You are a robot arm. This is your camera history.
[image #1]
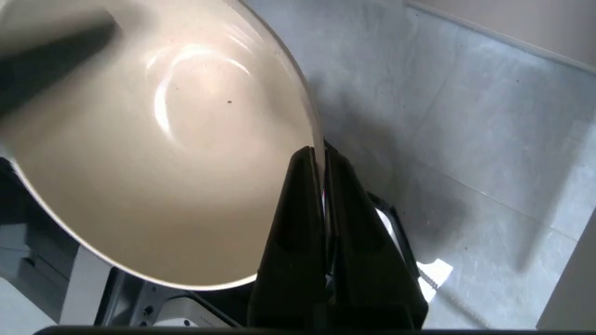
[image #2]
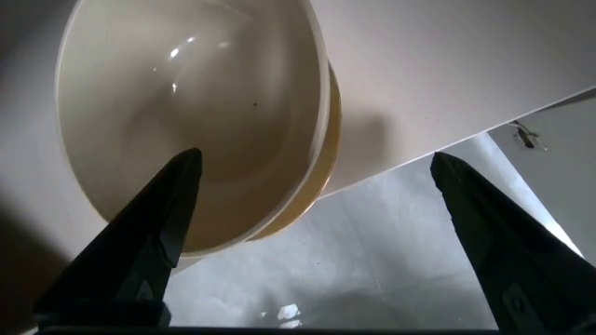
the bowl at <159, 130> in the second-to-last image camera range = 18.1 cm
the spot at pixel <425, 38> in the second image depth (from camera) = 17.9 cm
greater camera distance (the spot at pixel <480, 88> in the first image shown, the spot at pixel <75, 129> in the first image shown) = The spot at pixel <480, 88> in the first image shown
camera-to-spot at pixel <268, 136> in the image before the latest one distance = 16.4 cm
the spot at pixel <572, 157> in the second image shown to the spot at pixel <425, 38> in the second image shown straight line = 21.9 cm
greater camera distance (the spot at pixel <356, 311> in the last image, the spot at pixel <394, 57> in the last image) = The spot at pixel <356, 311> in the last image
